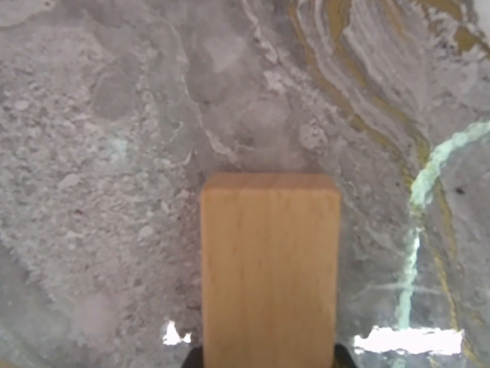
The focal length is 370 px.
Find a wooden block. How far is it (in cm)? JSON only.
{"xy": [267, 216], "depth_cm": 7.6}
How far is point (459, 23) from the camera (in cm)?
8.5
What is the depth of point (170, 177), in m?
0.09
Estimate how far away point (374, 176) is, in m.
0.09
